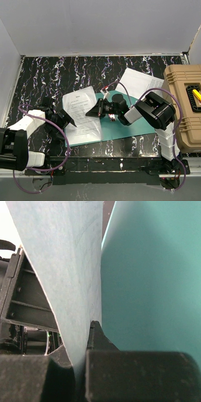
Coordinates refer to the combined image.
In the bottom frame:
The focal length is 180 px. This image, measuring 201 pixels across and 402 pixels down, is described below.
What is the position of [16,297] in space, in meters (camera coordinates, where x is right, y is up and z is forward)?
(-0.096, 0.005, 0.207)

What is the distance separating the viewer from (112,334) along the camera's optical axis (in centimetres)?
19.6

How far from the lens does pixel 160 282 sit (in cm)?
14.2

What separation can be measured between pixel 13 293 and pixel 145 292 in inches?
5.61

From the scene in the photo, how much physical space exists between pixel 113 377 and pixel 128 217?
19.7cm

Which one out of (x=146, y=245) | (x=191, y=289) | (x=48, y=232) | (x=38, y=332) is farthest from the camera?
(x=38, y=332)

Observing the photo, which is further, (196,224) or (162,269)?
(162,269)

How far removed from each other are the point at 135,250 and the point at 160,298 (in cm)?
6.0

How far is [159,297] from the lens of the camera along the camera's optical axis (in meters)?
0.141

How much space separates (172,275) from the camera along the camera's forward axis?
5.22 inches

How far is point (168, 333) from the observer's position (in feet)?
0.425

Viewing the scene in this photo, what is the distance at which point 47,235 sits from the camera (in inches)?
2.55

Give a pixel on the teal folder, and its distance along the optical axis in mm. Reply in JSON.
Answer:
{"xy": [194, 284], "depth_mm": 115}

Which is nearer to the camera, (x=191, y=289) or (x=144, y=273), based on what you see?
(x=191, y=289)

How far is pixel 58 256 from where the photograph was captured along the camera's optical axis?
7.3cm

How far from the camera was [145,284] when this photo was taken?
159mm

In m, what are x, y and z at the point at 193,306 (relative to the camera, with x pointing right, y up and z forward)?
(0.059, -0.003, 0.115)

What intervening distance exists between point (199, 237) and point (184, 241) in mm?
12
